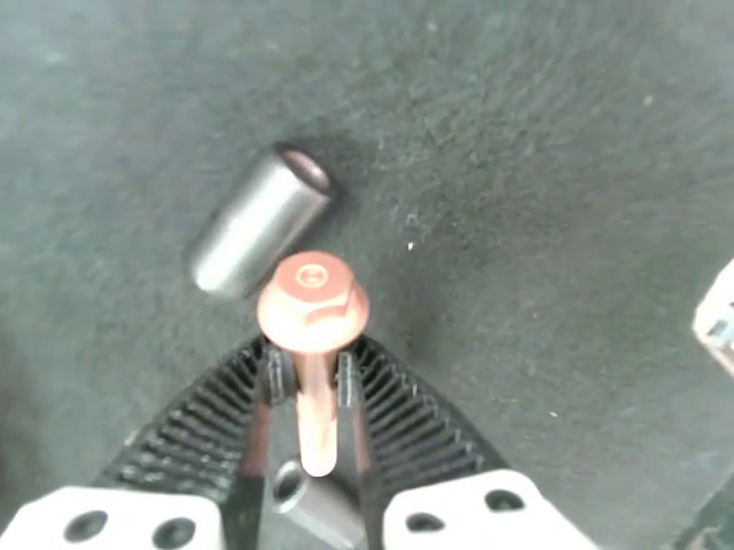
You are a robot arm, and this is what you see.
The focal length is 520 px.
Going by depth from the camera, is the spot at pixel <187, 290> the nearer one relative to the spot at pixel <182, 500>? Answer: No
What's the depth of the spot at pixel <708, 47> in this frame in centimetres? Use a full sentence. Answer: The z-distance from the camera to the spot at pixel <708, 47> is 11.0 cm.
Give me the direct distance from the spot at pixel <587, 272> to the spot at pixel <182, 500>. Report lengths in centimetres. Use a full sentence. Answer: The distance of the spot at pixel <587, 272> from the spot at pixel <182, 500> is about 11.1 cm.
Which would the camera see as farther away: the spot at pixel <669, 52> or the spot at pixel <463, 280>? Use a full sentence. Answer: In terms of distance to the camera, between the spot at pixel <669, 52> and the spot at pixel <463, 280> the larger belongs to the spot at pixel <463, 280>.
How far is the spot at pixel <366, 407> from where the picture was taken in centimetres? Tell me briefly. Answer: The depth of the spot at pixel <366, 407> is 10.0 cm.
